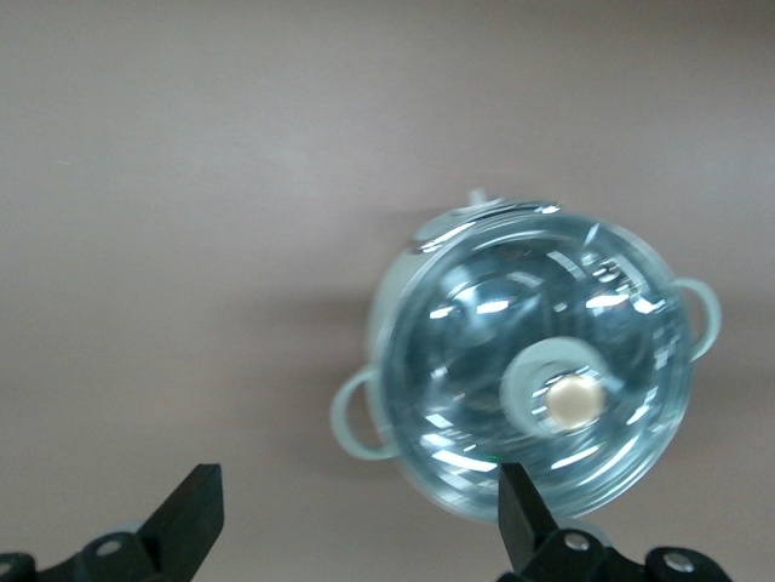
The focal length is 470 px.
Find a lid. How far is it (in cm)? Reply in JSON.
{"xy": [537, 351], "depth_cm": 31.4}
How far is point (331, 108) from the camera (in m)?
0.432
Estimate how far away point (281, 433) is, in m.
0.474
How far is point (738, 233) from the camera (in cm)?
48.2
